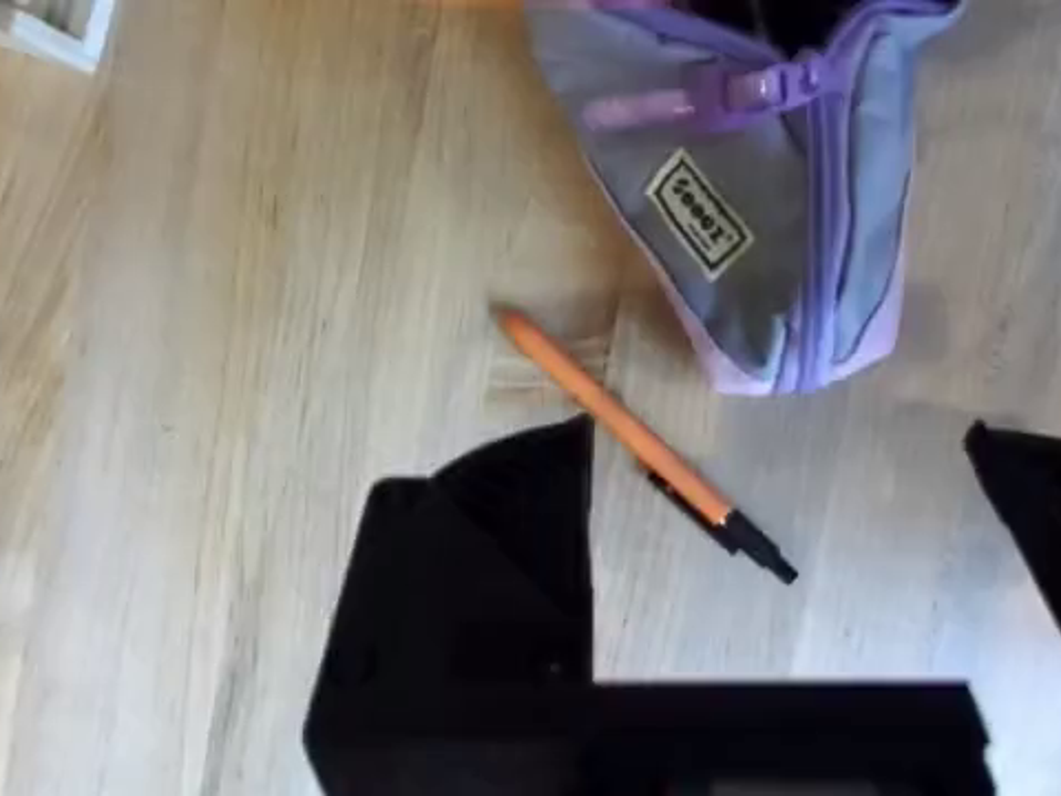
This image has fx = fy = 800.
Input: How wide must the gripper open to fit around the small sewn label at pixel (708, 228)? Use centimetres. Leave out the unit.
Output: 1.8
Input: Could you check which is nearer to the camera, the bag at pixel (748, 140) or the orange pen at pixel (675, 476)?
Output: bag
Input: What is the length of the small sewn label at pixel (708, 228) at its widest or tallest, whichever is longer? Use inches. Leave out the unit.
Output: 1.5
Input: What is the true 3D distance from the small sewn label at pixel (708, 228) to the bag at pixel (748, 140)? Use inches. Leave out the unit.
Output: 1.2
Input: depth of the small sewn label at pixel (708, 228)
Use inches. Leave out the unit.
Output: 10.0
